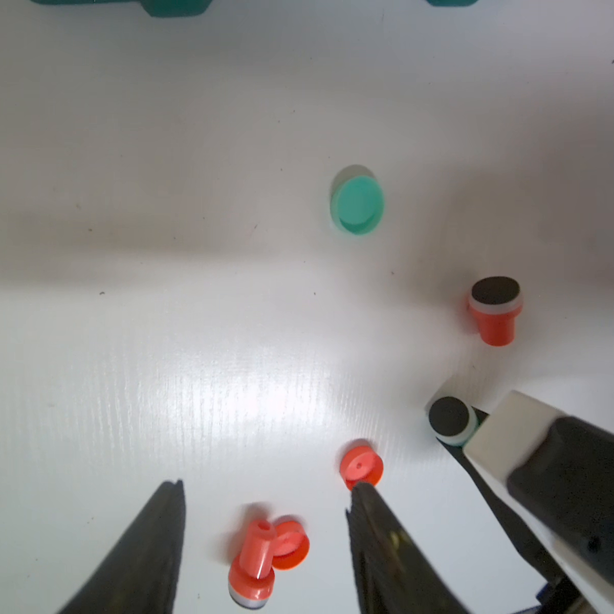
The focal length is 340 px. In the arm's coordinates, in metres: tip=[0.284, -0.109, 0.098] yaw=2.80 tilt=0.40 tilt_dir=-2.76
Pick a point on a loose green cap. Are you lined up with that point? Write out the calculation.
Loose green cap: pixel (356, 206)
Spot straight below the gripper: (216, 376)
Error right in the image ≈ 0.071 m
Error up in the image ≈ 0.080 m
Image right, in the arm's axes = (cos(yaw), sin(yaw)) = (cos(2.80), sin(2.80)) = (-0.942, 0.335)
Image up, in the arm's axes = (-sin(yaw), cos(yaw)) = (-0.335, -0.942)
Move = error right × image right + error up × image up = 0.071 × (-0.942, 0.335) + 0.080 × (-0.335, -0.942) = (-0.094, -0.052) m
Target = tip + move = (0.284, -0.109) + (-0.094, -0.052) = (0.190, -0.161) m
Length of the move = √((-0.094)² + (-0.052)²) = 0.107 m
Lined up (within 0.02 m)? 0.107 ≥ 0.02, so no
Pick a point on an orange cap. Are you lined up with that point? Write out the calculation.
Orange cap: pixel (292, 543)
Spot straight below the gripper: (216, 376)
Error right in the image ≈ 0.042 m
Error up in the image ≈ -0.107 m
Image right, in the arm's axes = (cos(yaw), sin(yaw)) = (cos(2.80), sin(2.80)) = (-0.942, 0.335)
Image up, in the arm's axes = (-sin(yaw), cos(yaw)) = (-0.335, -0.942)
Move = error right × image right + error up × image up = 0.042 × (-0.942, 0.335) + (-0.107) × (-0.335, -0.942) = (-0.004, 0.115) m
Target = tip + move = (0.284, -0.109) + (-0.004, 0.115) = (0.280, 0.006) m
Length of the move = √((-0.004)² + 0.115²) = 0.115 m
Lined up (within 0.02 m)? 0.115 ≥ 0.02, so no
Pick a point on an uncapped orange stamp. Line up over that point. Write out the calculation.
Uncapped orange stamp: pixel (493, 313)
Spot straight below the gripper: (216, 376)
Error right in the image ≈ 0.150 m
Error up in the image ≈ 0.025 m
Image right, in the arm's axes = (cos(yaw), sin(yaw)) = (cos(2.80), sin(2.80)) = (-0.942, 0.335)
Image up, in the arm's axes = (-sin(yaw), cos(yaw)) = (-0.335, -0.942)
Move = error right × image right + error up × image up = 0.150 × (-0.942, 0.335) + 0.025 × (-0.335, -0.942) = (-0.150, 0.027) m
Target = tip + move = (0.284, -0.109) + (-0.150, 0.027) = (0.134, -0.082) m
Length of the move = √((-0.150)² + 0.027²) = 0.152 m
Lined up before moving (within 0.02 m)? 0.152 ≥ 0.02, so no
